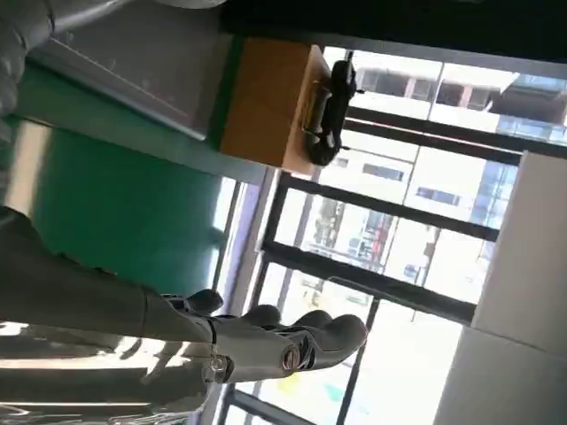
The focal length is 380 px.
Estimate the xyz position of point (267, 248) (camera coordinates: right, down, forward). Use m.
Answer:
(-0.138, 0.293, 3.121)

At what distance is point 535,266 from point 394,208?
92.5cm

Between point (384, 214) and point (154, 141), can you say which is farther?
point (384, 214)

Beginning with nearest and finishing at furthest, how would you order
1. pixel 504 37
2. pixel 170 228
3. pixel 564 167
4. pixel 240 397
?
pixel 504 37 → pixel 170 228 → pixel 564 167 → pixel 240 397

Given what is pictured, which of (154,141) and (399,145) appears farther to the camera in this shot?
(399,145)

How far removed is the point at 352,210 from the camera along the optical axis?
9.577 ft

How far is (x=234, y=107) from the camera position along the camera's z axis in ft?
2.009

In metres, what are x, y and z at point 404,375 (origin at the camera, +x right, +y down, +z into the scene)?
(0.850, 1.156, 2.722)

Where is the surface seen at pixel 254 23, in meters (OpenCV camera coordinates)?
(-0.036, -0.235, 0.474)

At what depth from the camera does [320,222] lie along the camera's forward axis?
3.000 m

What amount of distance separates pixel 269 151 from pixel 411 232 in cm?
236.8

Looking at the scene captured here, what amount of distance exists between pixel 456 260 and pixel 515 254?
17.91 inches

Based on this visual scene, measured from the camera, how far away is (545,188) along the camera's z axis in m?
2.213

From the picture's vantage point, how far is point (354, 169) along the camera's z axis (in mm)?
2910

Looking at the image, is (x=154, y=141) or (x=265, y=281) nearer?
(x=154, y=141)

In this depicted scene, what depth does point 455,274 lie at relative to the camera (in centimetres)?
267.2

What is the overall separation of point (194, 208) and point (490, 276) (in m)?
2.154

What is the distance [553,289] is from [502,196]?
66.0cm

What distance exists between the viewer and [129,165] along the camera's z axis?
48.7 centimetres

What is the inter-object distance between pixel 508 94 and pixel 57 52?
2.874 m

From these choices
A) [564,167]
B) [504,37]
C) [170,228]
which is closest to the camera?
[504,37]

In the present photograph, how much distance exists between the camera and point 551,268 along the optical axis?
86.95 inches

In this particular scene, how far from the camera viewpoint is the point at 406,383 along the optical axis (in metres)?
2.712
